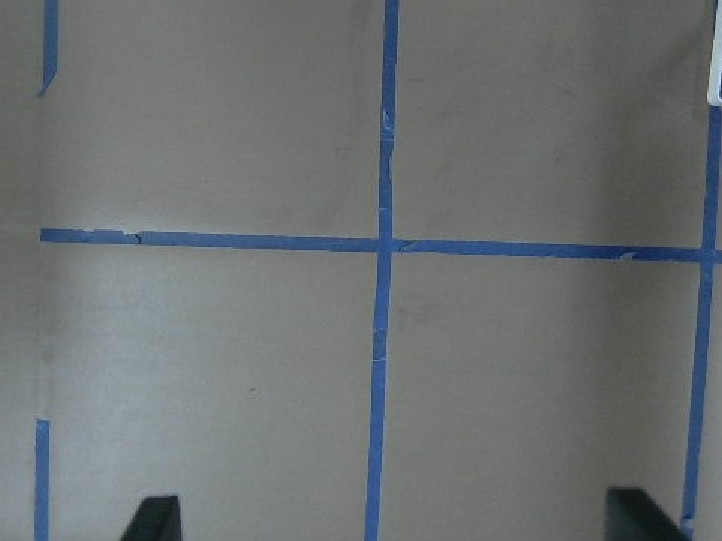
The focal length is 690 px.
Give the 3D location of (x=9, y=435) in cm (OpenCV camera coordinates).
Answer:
(-25.9, 12.1, 50.6)

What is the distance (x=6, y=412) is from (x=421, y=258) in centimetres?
32.5

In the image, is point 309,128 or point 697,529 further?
point 697,529

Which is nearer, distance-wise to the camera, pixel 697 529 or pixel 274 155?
pixel 274 155

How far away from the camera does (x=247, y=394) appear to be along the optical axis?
0.51 m

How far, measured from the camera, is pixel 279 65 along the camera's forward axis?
49.1cm

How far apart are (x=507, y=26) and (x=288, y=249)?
22.4 centimetres

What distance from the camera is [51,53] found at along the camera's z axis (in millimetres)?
484

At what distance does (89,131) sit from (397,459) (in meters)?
0.33

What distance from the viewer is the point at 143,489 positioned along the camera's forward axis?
51.3cm

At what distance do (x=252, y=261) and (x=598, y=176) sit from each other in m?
0.26

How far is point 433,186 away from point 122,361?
0.856ft

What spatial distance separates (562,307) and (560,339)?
0.02 m

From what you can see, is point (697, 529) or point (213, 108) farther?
point (697, 529)

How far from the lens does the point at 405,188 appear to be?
19.74 inches

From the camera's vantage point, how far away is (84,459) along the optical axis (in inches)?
20.06

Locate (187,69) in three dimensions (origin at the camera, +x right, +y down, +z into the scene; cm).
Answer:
(-12.4, -14.4, 48.9)

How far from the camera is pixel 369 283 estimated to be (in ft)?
1.66

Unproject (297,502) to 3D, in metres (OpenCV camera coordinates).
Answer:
(-0.047, 0.172, 0.518)

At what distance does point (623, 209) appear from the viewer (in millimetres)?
509

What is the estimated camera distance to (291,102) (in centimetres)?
49.3
